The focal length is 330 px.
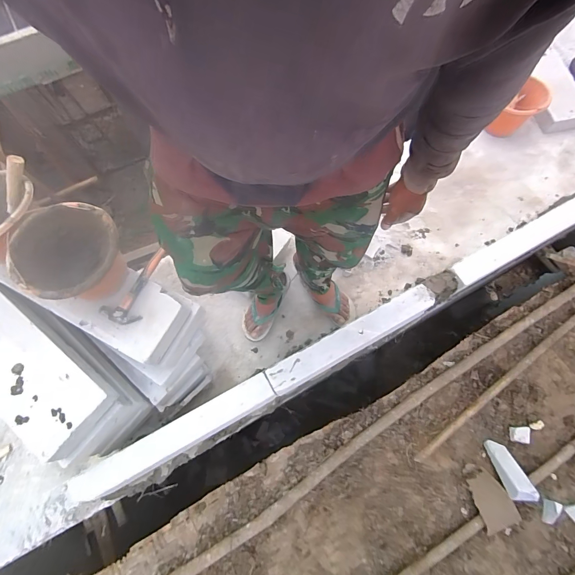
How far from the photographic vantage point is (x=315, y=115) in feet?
0.874

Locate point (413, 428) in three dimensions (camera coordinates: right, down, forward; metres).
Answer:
(0.609, 0.684, 1.580)

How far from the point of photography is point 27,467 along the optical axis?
1117mm

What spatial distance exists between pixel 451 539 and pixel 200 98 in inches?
75.46

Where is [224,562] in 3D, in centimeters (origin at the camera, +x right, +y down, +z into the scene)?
(-27.1, 119.4, 141.6)

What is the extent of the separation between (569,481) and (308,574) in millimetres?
1248

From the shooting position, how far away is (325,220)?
0.653 m

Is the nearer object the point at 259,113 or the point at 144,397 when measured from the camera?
the point at 259,113

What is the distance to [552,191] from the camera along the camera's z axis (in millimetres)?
1435

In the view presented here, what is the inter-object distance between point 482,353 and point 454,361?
14.1cm

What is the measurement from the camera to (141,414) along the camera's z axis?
1043 millimetres

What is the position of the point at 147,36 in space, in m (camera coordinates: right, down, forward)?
(-0.085, -0.153, 0.198)

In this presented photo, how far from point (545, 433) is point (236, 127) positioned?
79.50 inches

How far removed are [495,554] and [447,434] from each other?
519mm

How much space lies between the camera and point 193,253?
0.636 metres

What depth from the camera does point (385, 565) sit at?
1.432 meters

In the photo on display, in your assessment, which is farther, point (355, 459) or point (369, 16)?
point (355, 459)

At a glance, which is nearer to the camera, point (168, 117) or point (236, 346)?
point (168, 117)

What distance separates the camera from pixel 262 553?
1.444m

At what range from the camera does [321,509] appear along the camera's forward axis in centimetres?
147.4

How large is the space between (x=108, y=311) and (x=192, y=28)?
0.835 m

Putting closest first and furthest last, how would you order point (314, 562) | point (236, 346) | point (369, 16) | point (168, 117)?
point (369, 16)
point (168, 117)
point (236, 346)
point (314, 562)

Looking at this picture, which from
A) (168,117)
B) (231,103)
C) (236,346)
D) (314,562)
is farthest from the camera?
(314,562)
